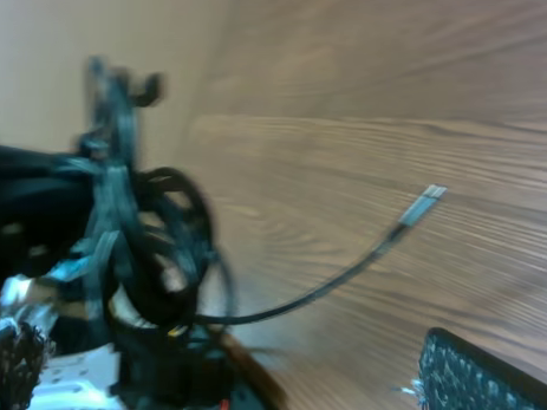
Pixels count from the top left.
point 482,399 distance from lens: 0.078 m
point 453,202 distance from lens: 0.375 m
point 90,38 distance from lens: 0.839 m
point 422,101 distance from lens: 0.440 m
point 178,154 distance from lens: 0.973 m
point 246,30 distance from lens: 0.890 m
